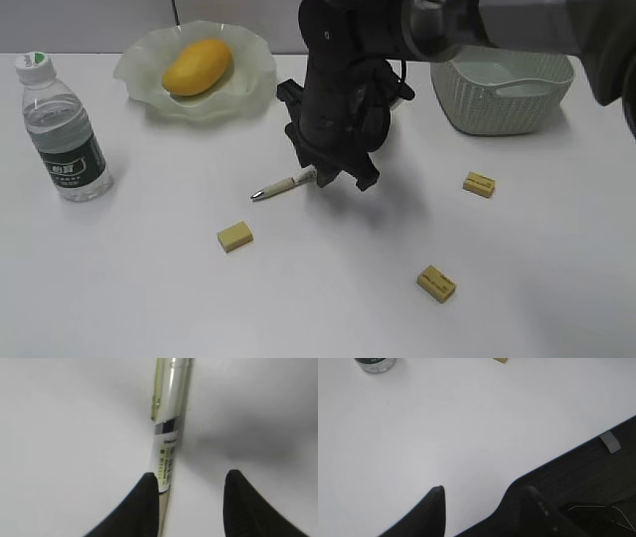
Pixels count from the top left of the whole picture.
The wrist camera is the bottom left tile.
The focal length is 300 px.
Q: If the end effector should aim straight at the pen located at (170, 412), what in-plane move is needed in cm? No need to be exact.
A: Left: 1 cm, then up: 3 cm
